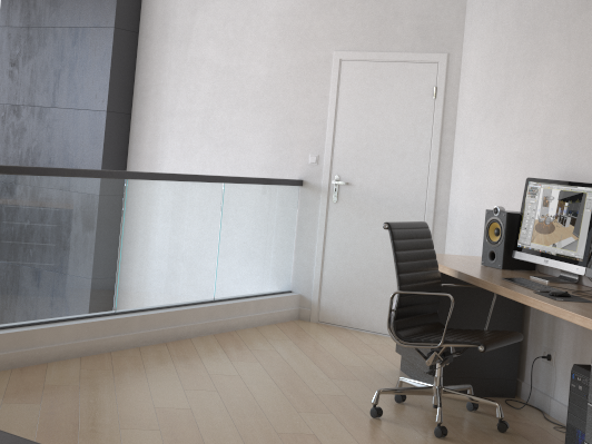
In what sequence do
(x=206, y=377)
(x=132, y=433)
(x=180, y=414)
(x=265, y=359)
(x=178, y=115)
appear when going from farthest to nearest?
(x=178, y=115) → (x=265, y=359) → (x=206, y=377) → (x=180, y=414) → (x=132, y=433)

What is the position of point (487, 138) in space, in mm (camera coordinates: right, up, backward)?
(1280, 557, -6552)

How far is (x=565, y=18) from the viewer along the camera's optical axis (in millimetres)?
5565

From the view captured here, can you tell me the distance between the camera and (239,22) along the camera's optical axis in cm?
817

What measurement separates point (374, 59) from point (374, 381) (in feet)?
8.78

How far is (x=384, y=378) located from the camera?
602cm

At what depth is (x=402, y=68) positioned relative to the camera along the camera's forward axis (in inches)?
290

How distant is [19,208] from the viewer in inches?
216

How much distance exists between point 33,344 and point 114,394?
0.74m

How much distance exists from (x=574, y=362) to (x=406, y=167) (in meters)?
2.46

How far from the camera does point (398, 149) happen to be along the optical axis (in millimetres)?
7381

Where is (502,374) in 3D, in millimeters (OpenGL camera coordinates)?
(1193, -877, -5782)

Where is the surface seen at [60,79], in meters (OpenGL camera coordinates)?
(-2.13, 1.29, -8.86)

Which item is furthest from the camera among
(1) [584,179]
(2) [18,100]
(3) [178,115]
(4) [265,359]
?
(2) [18,100]

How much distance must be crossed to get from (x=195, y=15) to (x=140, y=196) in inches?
105

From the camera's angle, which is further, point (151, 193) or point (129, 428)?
point (151, 193)

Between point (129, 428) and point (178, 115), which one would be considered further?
point (178, 115)

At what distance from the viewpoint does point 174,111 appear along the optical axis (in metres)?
8.56

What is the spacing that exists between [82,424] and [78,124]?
4671 millimetres

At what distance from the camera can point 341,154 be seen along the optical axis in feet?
25.1

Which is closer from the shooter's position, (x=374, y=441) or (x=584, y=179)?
(x=374, y=441)

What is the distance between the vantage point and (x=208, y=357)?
6167mm

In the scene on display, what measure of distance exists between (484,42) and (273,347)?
2521 mm
